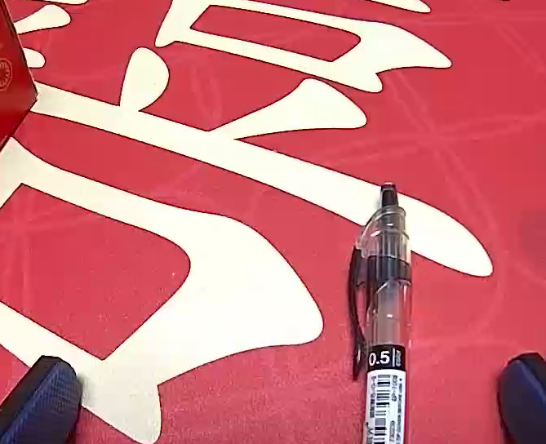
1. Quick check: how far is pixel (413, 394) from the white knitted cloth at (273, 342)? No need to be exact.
The camera can't see the white knitted cloth from here.
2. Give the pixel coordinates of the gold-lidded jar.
I can't see the gold-lidded jar here.
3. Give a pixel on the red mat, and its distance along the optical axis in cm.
(463, 119), 16 cm
